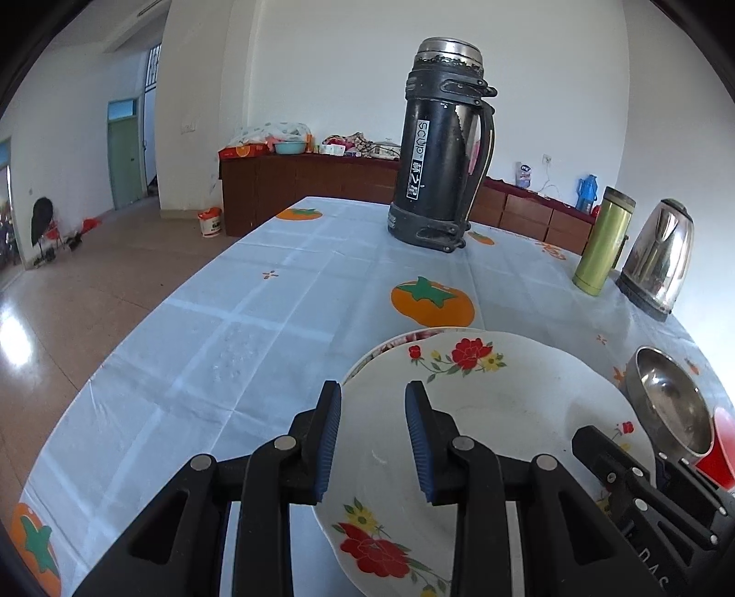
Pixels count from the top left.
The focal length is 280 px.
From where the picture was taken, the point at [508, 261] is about 42 cm away.
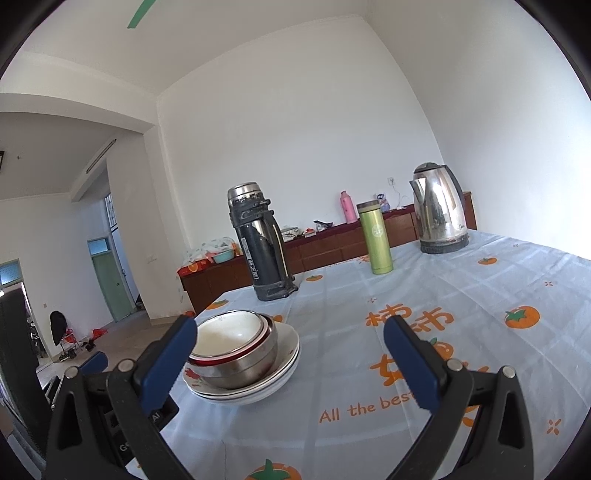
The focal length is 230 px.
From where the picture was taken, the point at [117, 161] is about 313 cm away.
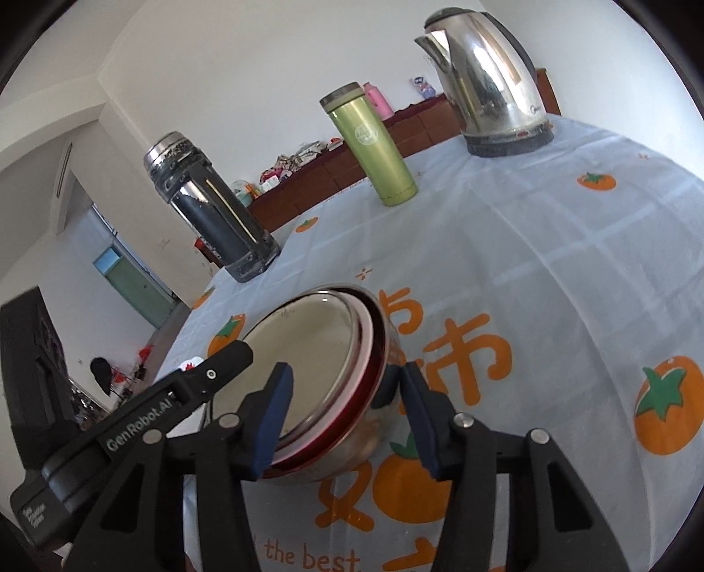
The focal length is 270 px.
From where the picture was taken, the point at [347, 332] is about 13 cm away.
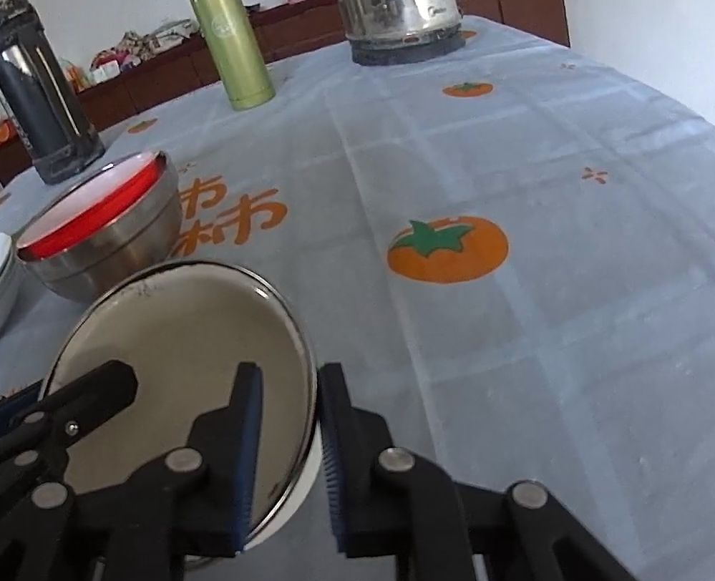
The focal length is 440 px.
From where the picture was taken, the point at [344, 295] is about 22 cm away.
